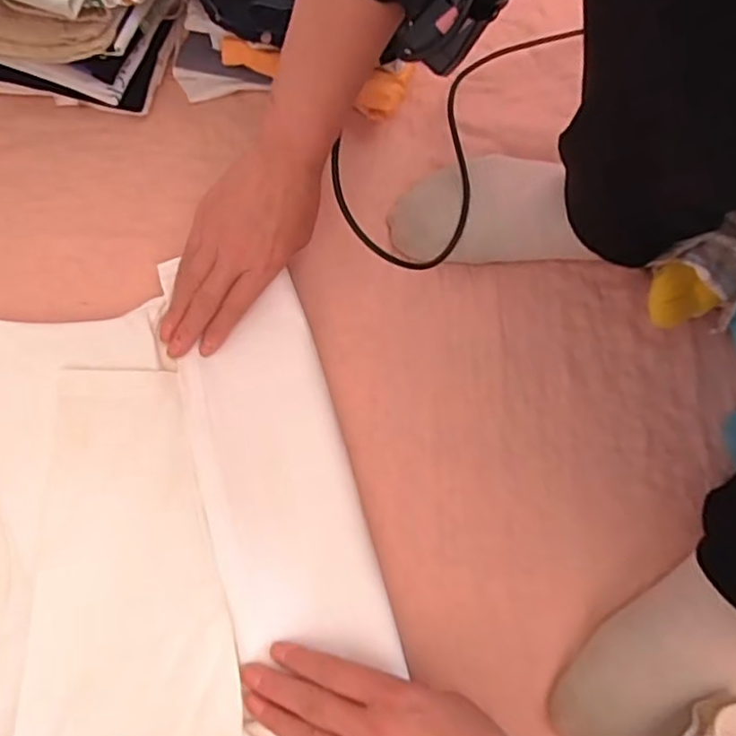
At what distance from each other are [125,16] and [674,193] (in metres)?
0.389

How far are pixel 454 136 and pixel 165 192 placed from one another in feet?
0.798

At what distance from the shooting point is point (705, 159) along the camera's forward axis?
397mm

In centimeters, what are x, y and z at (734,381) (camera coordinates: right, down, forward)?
(26.7, 0.6, 53.5)

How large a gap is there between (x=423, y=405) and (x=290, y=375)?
0.099m

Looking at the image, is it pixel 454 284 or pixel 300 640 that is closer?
pixel 300 640

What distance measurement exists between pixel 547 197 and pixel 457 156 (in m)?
0.079

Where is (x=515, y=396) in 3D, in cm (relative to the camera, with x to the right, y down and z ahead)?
(10.4, 1.8, 50.7)

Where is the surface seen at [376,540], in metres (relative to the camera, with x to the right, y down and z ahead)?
(0.003, 0.114, 0.471)

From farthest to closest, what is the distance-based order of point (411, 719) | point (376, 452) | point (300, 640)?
point (376, 452) → point (300, 640) → point (411, 719)

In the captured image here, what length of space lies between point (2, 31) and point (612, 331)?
19.82 inches

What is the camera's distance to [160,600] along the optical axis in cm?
43.4

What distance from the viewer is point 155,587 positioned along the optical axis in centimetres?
43.6

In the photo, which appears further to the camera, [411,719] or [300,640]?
[300,640]

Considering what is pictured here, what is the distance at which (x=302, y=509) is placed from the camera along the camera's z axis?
1.542ft

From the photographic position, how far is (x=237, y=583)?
44.7 cm

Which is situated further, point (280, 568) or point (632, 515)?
point (632, 515)

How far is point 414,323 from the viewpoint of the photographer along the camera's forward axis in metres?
0.504

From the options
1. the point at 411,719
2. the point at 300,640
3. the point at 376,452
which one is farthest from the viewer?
the point at 376,452

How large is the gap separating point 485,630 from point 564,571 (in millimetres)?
68

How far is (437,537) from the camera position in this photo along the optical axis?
47.7cm

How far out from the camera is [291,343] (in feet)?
1.587

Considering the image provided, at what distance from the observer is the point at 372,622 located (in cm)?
44.9
